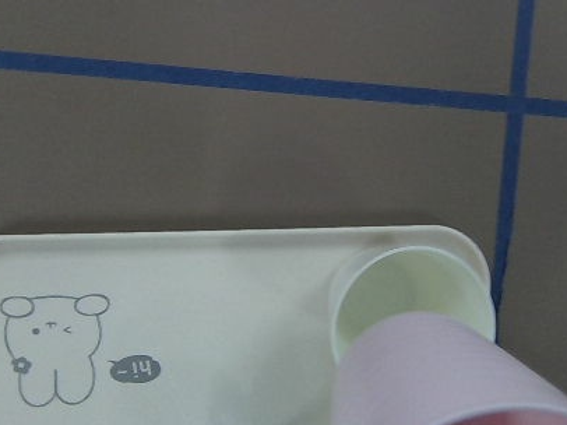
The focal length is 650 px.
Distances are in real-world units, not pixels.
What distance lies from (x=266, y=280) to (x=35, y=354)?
13.6 centimetres

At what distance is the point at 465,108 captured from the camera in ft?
1.244

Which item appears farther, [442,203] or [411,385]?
[442,203]

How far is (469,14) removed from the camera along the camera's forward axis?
1.234ft

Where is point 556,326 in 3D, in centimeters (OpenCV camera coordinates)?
(16.5, 6.9, 39.1)

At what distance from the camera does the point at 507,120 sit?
1.251 feet

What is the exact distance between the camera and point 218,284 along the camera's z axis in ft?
1.226

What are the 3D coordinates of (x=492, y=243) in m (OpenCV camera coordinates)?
(0.124, 0.019, 0.385)

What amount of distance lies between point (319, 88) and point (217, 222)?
9.7cm

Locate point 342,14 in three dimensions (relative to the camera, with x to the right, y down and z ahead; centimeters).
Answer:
(3.4, -11.4, 37.1)

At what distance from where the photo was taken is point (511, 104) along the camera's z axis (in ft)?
1.250

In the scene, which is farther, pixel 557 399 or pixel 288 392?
pixel 288 392

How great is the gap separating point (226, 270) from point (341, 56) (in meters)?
0.140

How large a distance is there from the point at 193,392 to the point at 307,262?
0.325 ft

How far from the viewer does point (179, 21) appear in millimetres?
366

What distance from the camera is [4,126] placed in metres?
0.364

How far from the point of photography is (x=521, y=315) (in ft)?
1.275

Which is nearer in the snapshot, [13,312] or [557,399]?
[557,399]

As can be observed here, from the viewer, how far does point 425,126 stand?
378mm

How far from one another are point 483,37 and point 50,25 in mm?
248
